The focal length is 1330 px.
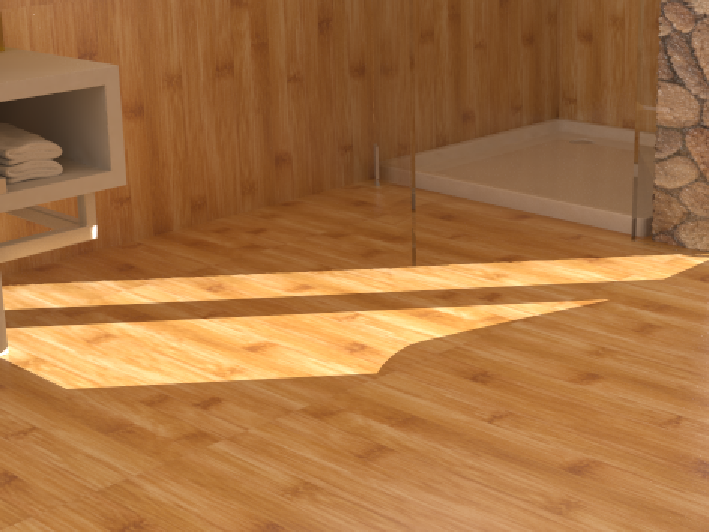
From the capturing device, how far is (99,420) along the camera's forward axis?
2.48 m

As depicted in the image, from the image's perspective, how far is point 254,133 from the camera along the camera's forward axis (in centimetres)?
383

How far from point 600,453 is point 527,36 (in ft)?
8.47

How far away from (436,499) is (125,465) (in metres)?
0.54

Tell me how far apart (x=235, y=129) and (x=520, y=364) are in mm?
1401

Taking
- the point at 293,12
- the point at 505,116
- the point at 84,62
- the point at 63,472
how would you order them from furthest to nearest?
the point at 505,116, the point at 293,12, the point at 84,62, the point at 63,472

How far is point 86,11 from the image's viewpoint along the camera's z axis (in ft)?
11.0

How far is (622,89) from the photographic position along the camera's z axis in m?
4.61

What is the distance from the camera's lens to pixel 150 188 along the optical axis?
11.8 ft

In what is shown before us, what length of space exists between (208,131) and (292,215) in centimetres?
34

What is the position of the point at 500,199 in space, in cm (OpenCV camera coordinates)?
(42, -19, 385)

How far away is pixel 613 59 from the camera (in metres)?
4.60

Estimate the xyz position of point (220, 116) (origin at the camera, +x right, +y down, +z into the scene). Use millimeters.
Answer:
(-378, -420, 3725)

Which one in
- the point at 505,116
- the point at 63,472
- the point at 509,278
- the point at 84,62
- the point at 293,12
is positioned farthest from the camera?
the point at 505,116

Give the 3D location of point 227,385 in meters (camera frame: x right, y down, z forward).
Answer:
(-0.25, 0.23, 2.62)

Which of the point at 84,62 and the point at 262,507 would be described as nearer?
the point at 262,507

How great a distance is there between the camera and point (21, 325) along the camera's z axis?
9.78 feet

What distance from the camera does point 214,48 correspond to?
12.0ft

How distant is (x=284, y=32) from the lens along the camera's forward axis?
3.83m

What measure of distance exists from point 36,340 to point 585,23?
2528mm

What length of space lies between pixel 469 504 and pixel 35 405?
903mm

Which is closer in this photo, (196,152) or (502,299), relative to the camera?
(502,299)
